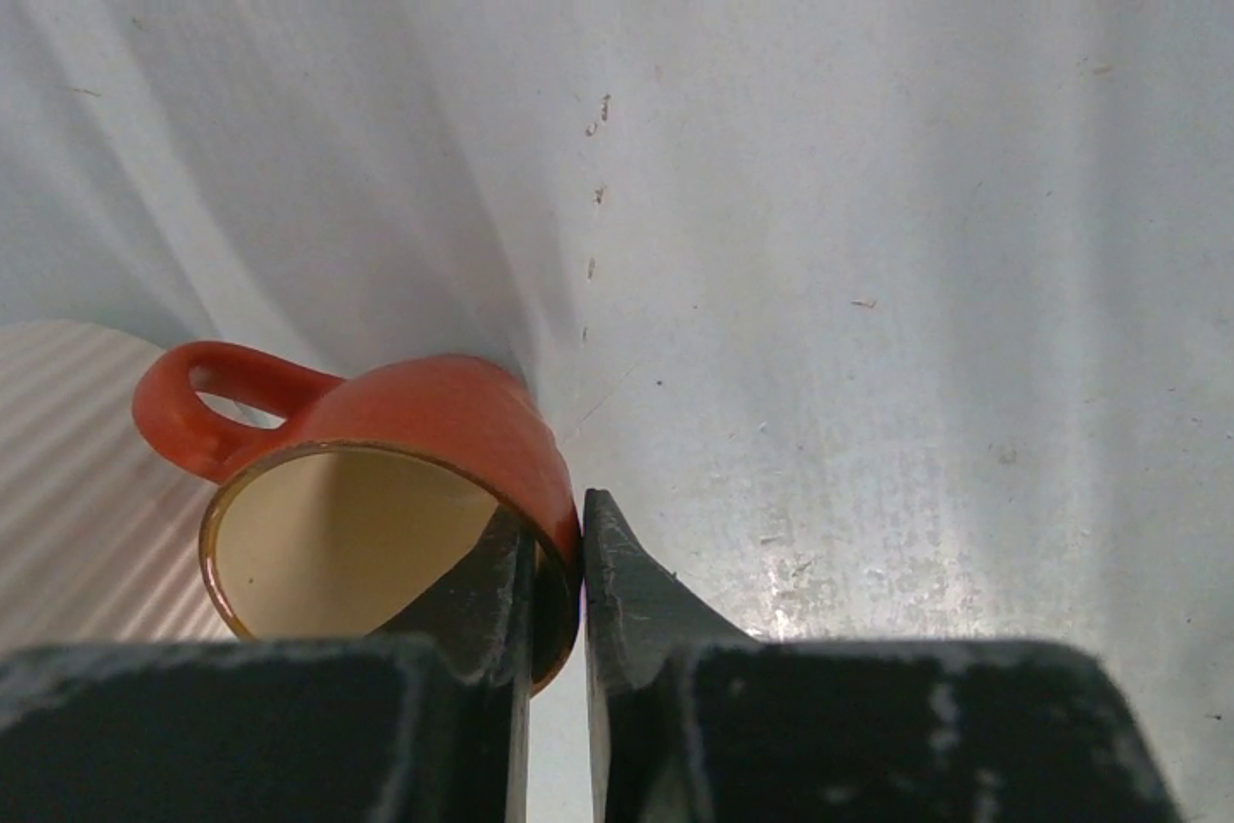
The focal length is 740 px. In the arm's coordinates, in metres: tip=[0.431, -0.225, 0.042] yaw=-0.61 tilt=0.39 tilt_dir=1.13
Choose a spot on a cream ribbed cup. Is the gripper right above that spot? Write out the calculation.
Cream ribbed cup: at (2, 463)
Going straight down, the gripper lands at: (579, 434)
Error right in the image ~ -0.093 m
Error up in the image ~ 0.022 m, after correcting for the viewing angle (in raw pixels, the point is below the landing spot)
Image right, in the arm's axes = (cos(yaw), sin(yaw)) = (cos(-0.61), sin(-0.61)) = (0.820, -0.573)
Image up, in the arm's axes = (-sin(yaw), cos(yaw)) = (0.573, 0.820)
Move = error right * image right + error up * image up = -0.093 * (0.820, -0.573) + 0.022 * (0.573, 0.820) = (-0.064, 0.071) m
Goal = tip + move = (0.431, -0.225) + (-0.064, 0.071) = (0.367, -0.154) m
Length of the move = sqrt((-0.064)**2 + 0.071**2) = 0.096 m
Lined up (within 0.02 m)? 0.096 >= 0.02, so no
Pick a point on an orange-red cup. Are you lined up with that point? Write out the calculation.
Orange-red cup: at (413, 429)
Going straight down, the gripper lands at: (579, 434)
Error right in the image ~ -0.020 m
Error up in the image ~ 0.032 m
Image right, in the arm's axes = (cos(yaw), sin(yaw)) = (cos(-0.61), sin(-0.61)) = (0.820, -0.573)
Image up, in the arm's axes = (-sin(yaw), cos(yaw)) = (0.573, 0.820)
Move = error right * image right + error up * image up = -0.020 * (0.820, -0.573) + 0.032 * (0.573, 0.820) = (0.002, 0.038) m
Goal = tip + move = (0.431, -0.225) + (0.002, 0.038) = (0.433, -0.187) m
Length of the move = sqrt(0.002**2 + 0.038**2) = 0.038 m
Lined up (within 0.02 m)? 0.038 >= 0.02, so no
